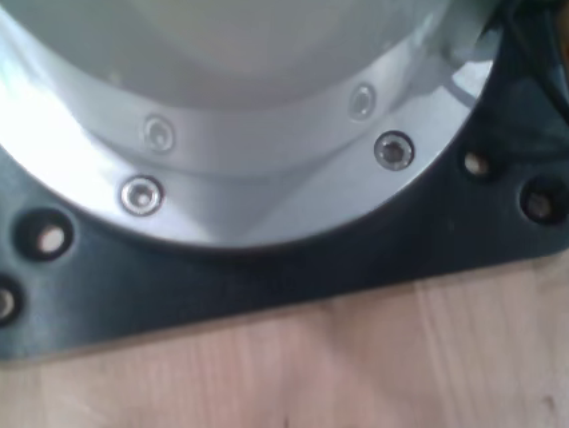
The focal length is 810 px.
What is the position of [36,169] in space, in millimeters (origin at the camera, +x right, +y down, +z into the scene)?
(-51, -9, 173)

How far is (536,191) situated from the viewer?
0.19 m

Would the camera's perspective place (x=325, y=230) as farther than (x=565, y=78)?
No

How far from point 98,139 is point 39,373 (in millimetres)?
52

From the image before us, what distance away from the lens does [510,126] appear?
0.19 meters

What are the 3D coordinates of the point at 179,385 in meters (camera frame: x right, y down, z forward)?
(-0.023, 0.038, 0.179)

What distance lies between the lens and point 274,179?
0.566 feet

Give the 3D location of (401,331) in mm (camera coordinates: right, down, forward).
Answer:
(27, 27, 183)

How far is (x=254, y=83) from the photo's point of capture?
14.4cm

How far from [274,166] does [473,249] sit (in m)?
0.05

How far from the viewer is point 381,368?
0.595 feet

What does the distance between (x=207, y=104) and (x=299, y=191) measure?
30 millimetres

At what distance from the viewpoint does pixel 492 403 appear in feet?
0.59

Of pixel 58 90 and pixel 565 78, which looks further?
pixel 565 78

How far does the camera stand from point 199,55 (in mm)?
132

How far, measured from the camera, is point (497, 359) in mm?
182

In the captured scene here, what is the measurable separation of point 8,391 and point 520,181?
0.405 ft

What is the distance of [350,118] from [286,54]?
0.04 meters

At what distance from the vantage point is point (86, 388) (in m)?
0.18

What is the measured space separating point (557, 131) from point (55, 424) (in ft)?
0.43
